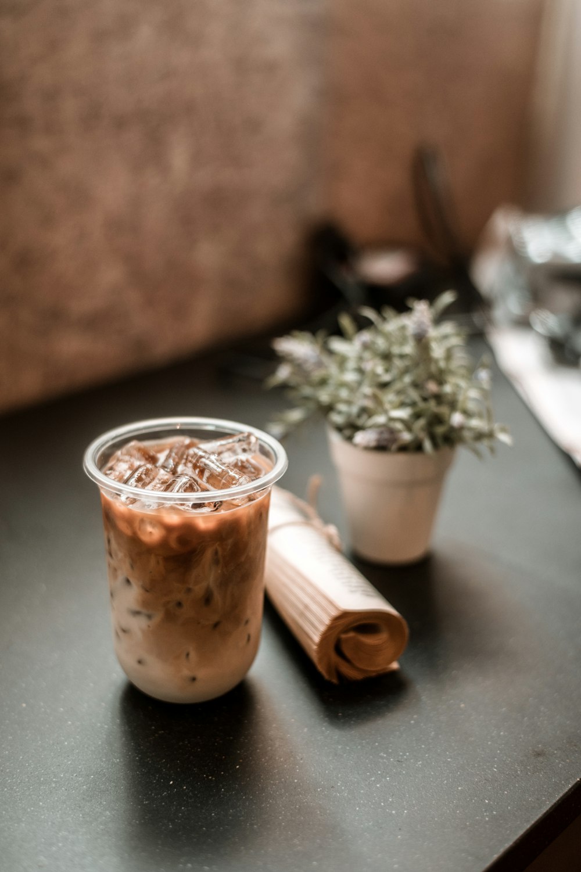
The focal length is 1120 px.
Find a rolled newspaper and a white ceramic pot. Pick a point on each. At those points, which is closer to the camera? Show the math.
Rolled newspaper: pixel (328, 595), depth ≈ 55.3 cm
White ceramic pot: pixel (390, 498), depth ≈ 62.8 cm
Comparison: 55.3 < 62.8
Closer to the camera: rolled newspaper
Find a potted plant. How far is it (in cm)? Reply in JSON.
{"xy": [391, 417], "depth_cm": 60.4}
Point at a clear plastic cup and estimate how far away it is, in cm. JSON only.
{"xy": [186, 567], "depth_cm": 50.0}
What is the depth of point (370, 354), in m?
0.64
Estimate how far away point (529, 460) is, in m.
0.81
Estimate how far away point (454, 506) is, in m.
0.73
